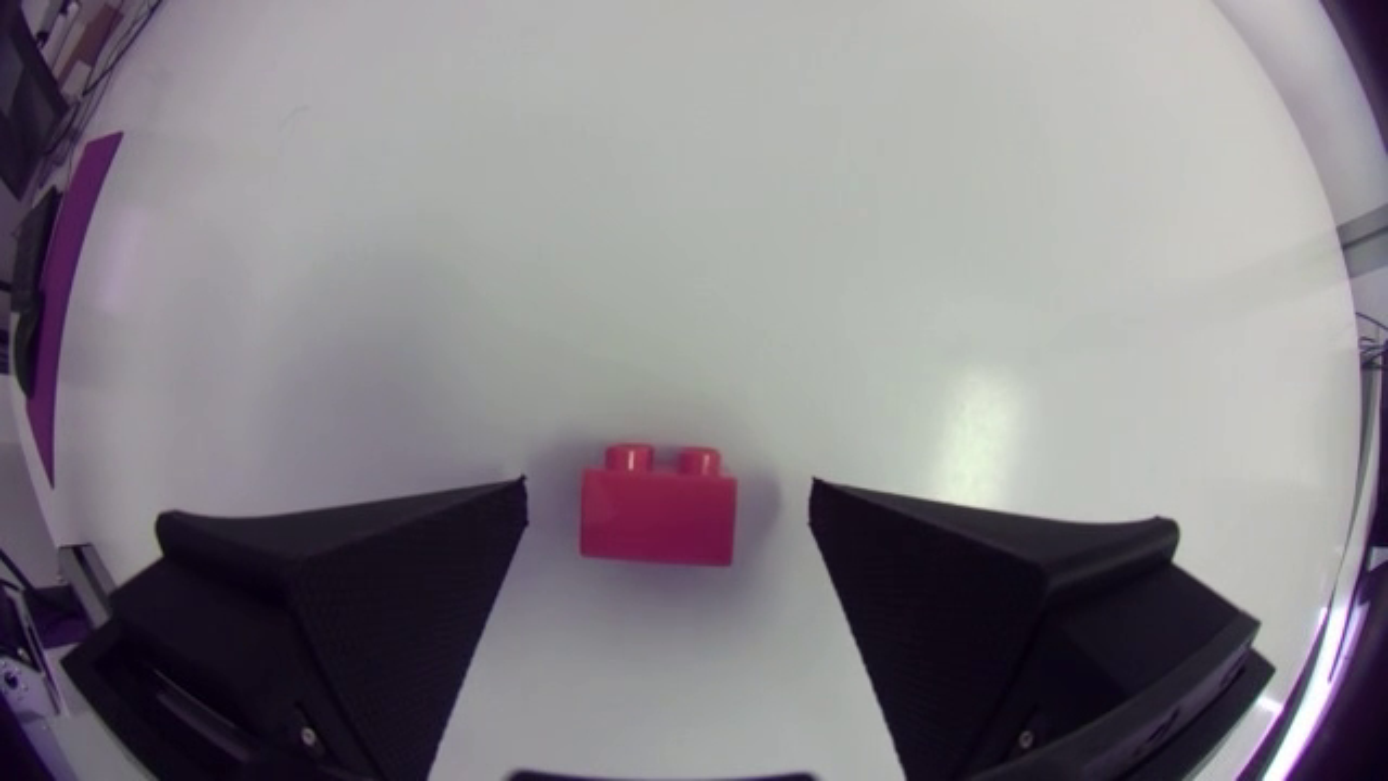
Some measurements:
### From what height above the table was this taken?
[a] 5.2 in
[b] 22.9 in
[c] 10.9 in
a

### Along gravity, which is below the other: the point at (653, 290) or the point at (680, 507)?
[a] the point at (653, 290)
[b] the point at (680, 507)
a

